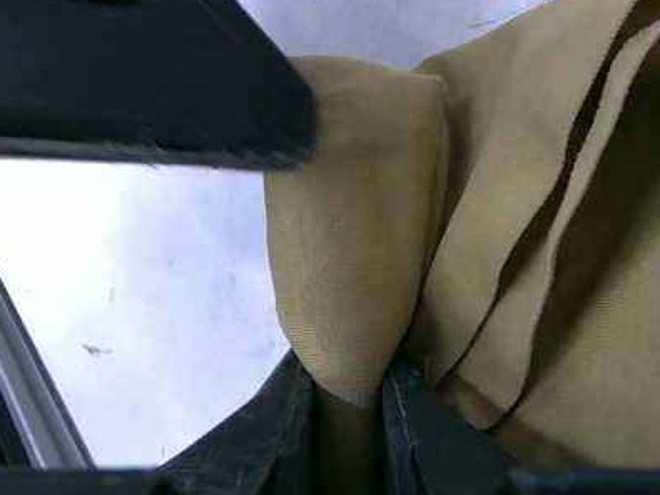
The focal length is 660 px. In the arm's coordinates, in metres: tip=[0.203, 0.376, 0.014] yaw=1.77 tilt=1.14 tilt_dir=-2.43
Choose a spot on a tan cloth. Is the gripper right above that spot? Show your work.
Tan cloth: at (617, 204)
Where the gripper would land: (382, 348)
Offset right in the picture ≈ 0.060 m
Offset up in the picture ≈ 0.029 m
Picture right, in the arm's axes = (cos(yaw), sin(yaw)) = (cos(1.77), sin(1.77)) = (-0.198, 0.980)
Picture up, in the arm's axes = (-sin(yaw), cos(yaw)) = (-0.980, -0.198)
Move = offset right × picture right + offset up × picture up = 0.060 × (-0.198, 0.980) + 0.029 × (-0.980, -0.198) = (-0.040, 0.053) m
Goal = tip + move = (0.203, 0.376) + (-0.040, 0.053) = (0.163, 0.429) m
Distance to move = √((-0.040)² + 0.053²) = 0.066 m
Lined up (within 0.02 m)? 0.066 ≥ 0.02, so no
